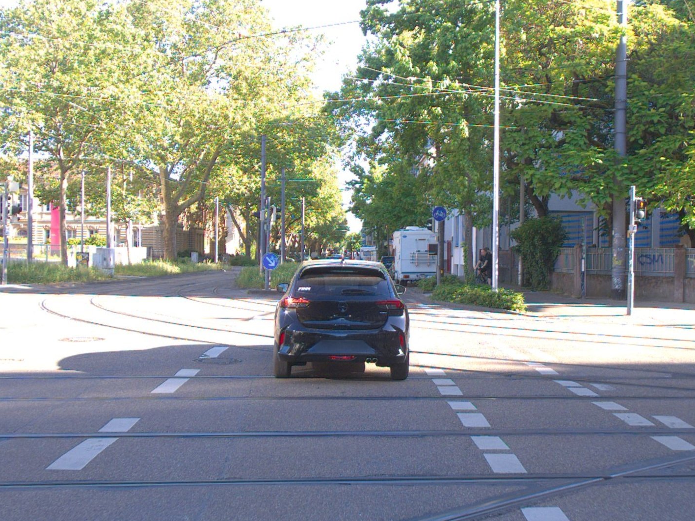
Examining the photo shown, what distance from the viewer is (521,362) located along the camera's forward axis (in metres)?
11.4

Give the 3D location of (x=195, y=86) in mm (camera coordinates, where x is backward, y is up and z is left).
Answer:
(-58010, 12105, 11056)

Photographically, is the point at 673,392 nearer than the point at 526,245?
Yes

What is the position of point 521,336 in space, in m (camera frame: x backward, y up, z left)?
(-15.01, -1.38, -3.32)

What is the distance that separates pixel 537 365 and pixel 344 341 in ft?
11.5

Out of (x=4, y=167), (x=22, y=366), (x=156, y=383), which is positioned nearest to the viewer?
(x=156, y=383)

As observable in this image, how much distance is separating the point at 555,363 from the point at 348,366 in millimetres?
3859

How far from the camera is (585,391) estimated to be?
911 cm

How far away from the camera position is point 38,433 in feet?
23.1

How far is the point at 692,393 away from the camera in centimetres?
907

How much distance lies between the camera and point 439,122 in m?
26.4

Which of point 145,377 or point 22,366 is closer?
point 145,377

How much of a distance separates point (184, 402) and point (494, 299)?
16.9 meters

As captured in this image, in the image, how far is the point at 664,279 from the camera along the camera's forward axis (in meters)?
26.2

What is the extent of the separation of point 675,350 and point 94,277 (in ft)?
105

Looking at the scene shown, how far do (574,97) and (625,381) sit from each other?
23.2m

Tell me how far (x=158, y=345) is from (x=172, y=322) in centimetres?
451

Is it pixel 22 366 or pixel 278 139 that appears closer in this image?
pixel 22 366

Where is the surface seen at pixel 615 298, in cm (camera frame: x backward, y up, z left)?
(-2574, -119, -878)

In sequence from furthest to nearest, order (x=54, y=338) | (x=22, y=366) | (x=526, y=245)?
(x=526, y=245) > (x=54, y=338) > (x=22, y=366)

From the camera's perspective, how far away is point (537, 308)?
2349 centimetres

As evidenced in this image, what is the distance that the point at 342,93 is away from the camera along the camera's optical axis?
37.6 metres

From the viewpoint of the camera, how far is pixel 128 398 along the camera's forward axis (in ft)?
28.5
